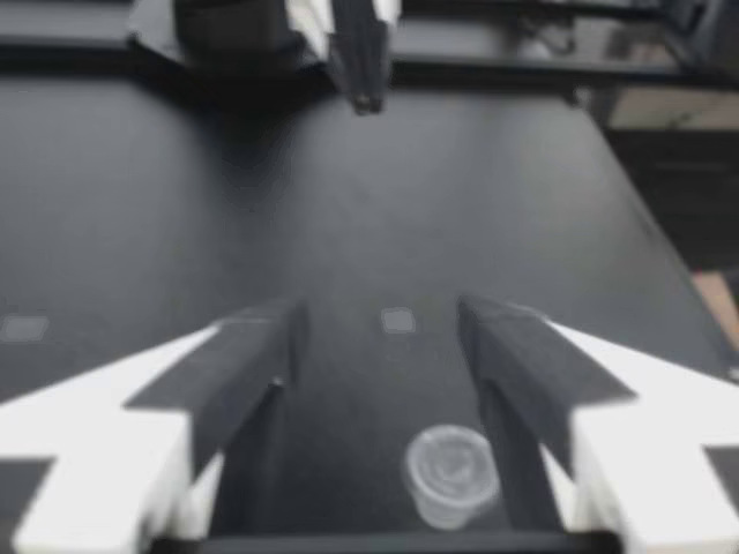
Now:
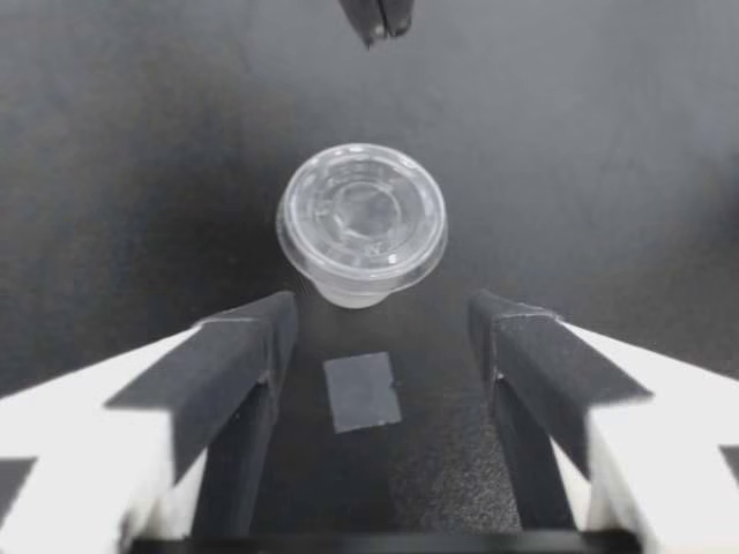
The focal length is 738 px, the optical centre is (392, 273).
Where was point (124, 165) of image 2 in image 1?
[307, 435]
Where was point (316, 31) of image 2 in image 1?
[420, 356]
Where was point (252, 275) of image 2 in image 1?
[382, 506]
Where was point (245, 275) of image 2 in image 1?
[378, 506]
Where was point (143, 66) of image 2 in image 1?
[318, 374]
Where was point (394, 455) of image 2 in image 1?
out of view
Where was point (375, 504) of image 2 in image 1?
out of view
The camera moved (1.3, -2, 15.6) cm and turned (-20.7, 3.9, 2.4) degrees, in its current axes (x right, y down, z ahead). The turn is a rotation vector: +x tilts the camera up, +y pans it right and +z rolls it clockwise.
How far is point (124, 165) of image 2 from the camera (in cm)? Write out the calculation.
In image 1: (307, 435)
Lens distortion: small
With the camera's turn undone = (307, 435) rotated by (20.7, -3.9, -2.4) degrees = (258, 170)
Disparity in x = 258 − 124 = 134 px
Pixels from centre = 258 − 392 = -134 px
Depth = (focal length × move right − pixels from centre × move ahead) / disparity = (738 × 1.3 − (-134) × 15.6) / 134 = (959.4 − (-2090.4)) / 134 = 3049.8 / 134 = 22.8 cm
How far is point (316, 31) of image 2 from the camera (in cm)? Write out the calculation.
In image 1: (420, 356)
Lens distortion: small
With the camera's turn undone = (420, 356) rotated by (20.7, -3.9, -2.4) degrees = (367, 85)
Disparity in y = 85 − 31 = 54 px
Pixels from centre = 85 − 273 = -188 px
Depth = (focal length × move down − pixels from centre × move ahead) / disparity = (738 × (-2) − (-188) × 15.6) / 54 = (-1476 − (-2932.8)) / 54 = 1456.8 / 54 = 27.0 cm
